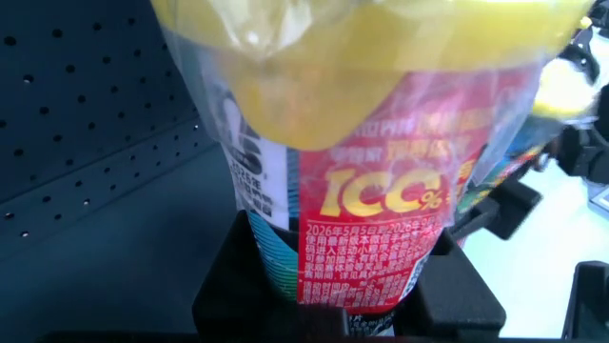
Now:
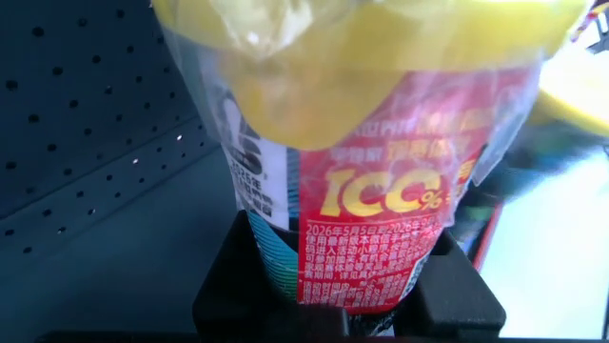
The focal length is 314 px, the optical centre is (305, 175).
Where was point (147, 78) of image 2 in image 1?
[150, 80]
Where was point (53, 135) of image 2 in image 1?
[59, 127]
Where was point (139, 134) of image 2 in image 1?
[138, 132]
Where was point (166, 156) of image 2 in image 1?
[161, 154]
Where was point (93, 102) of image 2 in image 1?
[99, 99]
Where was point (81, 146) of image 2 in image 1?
[83, 139]
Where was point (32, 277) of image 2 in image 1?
[27, 260]
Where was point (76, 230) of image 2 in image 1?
[71, 218]
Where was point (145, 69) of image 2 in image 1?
[148, 71]
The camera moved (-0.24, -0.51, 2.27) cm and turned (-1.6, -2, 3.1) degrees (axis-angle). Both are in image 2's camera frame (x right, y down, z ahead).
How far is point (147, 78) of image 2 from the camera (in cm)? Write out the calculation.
Same point in image 1: (150, 80)
Lens distortion: small
Without the rotation = (150, 80) rotated by (1.6, 2, -3.1) degrees = (157, 80)
Shift in x = 157 − 147 = 10 px
Pixels from centre = 157 − 305 = -148 px
Depth = (focal length × move right − pixels from centre × move ahead) / shift = (314 × (-0.24) − (-148) × 2.27) / 10 = (-75.36 − (-335.96)) / 10 = 260.6 / 10 = 26.1 cm
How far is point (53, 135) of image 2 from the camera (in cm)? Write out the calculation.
Same point in image 1: (59, 127)
Lens distortion: small
Without the rotation = (59, 127) rotated by (1.6, 2, -3.1) degrees = (73, 132)
Shift in x = 73 − 53 = 20 px
Pixels from centre = 73 − 305 = -232 px
Depth = (focal length × move right − pixels from centre × move ahead) / shift = (314 × (-0.24) − (-232) × 2.27) / 20 = (-75.36 − (-526.64)) / 20 = 451.28 / 20 = 22.6 cm
